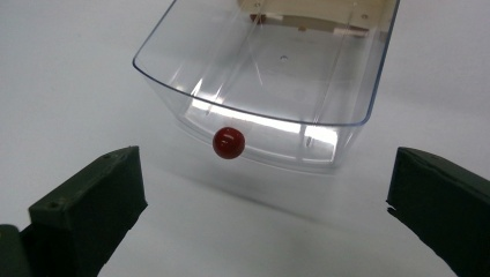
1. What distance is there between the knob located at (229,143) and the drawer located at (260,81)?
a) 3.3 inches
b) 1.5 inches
a
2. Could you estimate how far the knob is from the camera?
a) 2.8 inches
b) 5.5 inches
b
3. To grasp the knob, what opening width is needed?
0.7 inches
